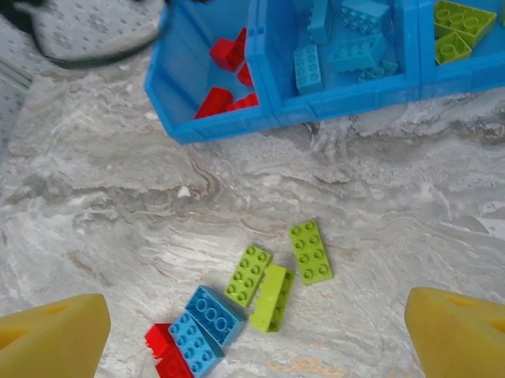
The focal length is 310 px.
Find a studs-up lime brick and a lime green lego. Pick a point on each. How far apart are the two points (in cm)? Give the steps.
Studs-up lime brick: at (314, 267), depth ~ 31.6 cm
Lime green lego: at (241, 289), depth ~ 34.0 cm
Difference in the image plane ~ 8.2 cm
Depth difference = 34.0 - 31.6 = 2.4 cm
Total distance = sqrt(difference in the image plane**2 + depth difference**2) = sqrt(8.2**2 + 2.4**2) = 8.5 cm
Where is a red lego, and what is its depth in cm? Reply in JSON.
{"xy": [219, 98], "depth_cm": 44.0}
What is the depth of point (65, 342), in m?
0.074
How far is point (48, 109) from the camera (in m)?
0.697
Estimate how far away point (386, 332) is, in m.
0.278
